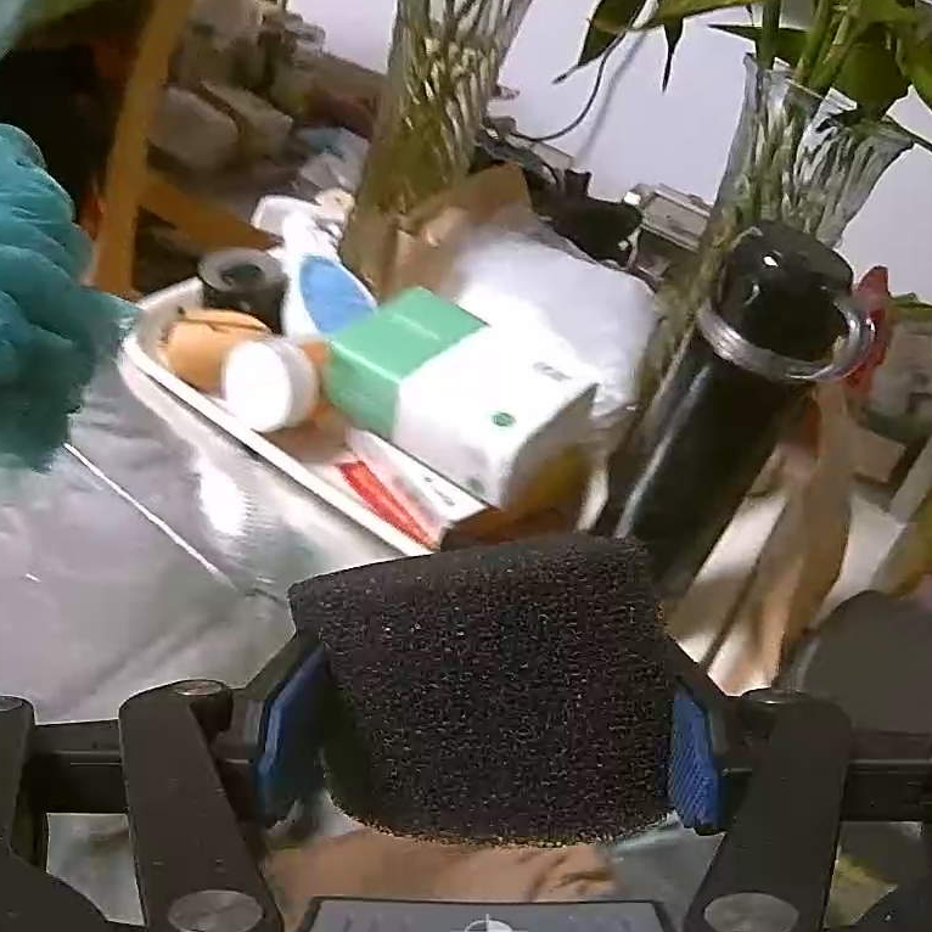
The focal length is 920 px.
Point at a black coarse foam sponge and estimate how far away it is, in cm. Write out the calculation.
Location: (501, 680)
Edge pixels: (335, 724), (671, 674)
Apparent size = sqrt((671 - 335)**2 + (724 - 674)**2) = 340 px
Real size ~ 4.8 cm
Distance from the camera = focal length * real size / apparent size = 920 * 4.8 / 340 = 13.0 cm
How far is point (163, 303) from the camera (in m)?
0.62
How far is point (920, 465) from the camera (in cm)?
78.6
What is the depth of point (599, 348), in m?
0.58
